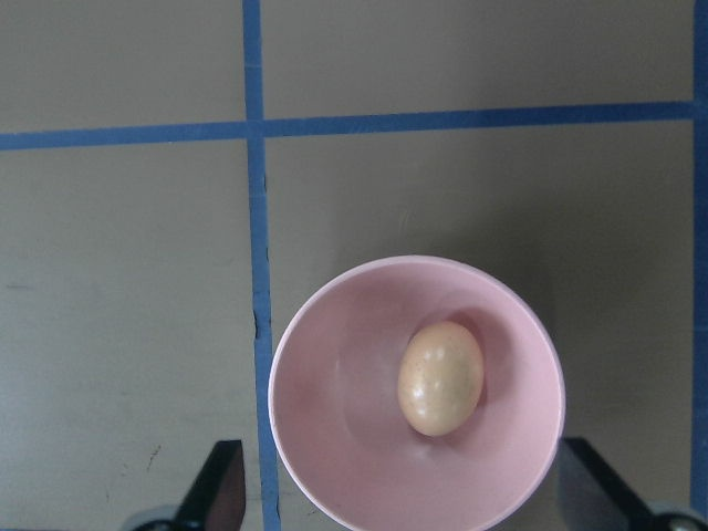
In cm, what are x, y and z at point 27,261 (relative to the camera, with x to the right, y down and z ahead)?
(-19.5, -0.2, 30.0)

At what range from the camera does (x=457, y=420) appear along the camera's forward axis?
25.2 centimetres

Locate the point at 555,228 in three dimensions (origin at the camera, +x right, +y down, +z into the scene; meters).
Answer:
(0.107, -0.020, 0.277)

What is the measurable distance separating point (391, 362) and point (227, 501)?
0.162 metres

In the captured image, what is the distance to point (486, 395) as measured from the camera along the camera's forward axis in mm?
274

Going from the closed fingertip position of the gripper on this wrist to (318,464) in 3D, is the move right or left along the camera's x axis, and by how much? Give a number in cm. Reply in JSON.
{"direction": "left", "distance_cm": 3.2}

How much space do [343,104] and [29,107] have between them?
0.183 meters

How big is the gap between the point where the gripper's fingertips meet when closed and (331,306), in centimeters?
9.8

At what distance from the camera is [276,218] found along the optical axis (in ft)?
0.943

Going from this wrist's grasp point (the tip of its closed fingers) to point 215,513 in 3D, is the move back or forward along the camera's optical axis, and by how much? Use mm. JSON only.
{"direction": "back", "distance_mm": 43}

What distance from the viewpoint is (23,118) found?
0.969 feet

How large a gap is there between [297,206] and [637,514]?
0.716 feet

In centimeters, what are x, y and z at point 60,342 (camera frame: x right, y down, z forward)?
(-17.7, 4.6, 30.2)

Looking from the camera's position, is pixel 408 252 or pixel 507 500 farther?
pixel 408 252

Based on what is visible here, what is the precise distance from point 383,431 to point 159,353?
136mm

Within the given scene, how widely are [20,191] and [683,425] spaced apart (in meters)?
0.398

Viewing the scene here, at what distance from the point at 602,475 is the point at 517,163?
0.619 feet

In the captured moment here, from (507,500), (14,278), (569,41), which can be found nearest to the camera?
(507,500)

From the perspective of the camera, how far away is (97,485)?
30.6 centimetres

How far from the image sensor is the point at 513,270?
0.281 m

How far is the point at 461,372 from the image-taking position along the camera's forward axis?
0.251 meters

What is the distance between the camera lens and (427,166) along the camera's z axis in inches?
11.01

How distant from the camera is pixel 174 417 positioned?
29.9cm

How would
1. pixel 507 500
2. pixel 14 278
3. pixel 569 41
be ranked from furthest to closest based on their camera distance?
1. pixel 14 278
2. pixel 569 41
3. pixel 507 500

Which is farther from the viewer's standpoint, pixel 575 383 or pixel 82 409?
pixel 82 409

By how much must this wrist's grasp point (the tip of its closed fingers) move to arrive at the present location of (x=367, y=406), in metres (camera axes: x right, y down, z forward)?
(-0.007, 0.020, 0.122)

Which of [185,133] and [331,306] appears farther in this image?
[185,133]
